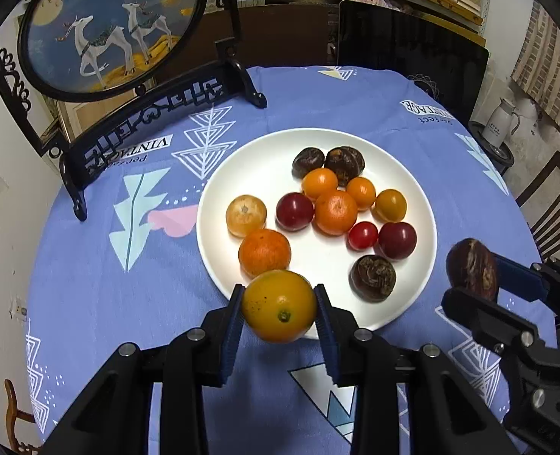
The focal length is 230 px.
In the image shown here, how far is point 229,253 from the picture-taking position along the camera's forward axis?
227 mm

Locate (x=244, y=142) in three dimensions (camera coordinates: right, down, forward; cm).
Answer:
(-5.4, -13.0, 33.4)

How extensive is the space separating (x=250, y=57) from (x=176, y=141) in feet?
2.65

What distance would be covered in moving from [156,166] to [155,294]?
0.667 ft

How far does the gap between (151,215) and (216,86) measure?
27.7cm

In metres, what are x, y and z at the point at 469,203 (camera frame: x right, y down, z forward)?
(0.284, -0.038, 0.262)

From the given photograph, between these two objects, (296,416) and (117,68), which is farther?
(117,68)

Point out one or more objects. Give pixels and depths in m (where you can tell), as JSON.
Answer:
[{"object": "blue patterned cloth", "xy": [168, 288], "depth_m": 0.222}, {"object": "white kettle", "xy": [503, 119]}, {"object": "yellow-orange round fruit", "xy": [279, 305], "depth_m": 0.090}, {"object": "white plate", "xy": [414, 197], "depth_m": 0.242}]

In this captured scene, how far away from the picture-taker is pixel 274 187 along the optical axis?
0.28 m

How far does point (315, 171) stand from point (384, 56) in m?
1.07

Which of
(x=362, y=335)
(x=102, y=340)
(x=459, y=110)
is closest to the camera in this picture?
(x=362, y=335)

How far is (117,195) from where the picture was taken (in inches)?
11.50

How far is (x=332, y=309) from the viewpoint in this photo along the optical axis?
91 millimetres

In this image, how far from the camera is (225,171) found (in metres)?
0.26

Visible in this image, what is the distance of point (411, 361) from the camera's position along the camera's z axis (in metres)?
0.06

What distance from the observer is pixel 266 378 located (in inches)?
6.94

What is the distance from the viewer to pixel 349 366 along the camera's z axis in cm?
6.4

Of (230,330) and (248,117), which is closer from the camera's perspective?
(230,330)
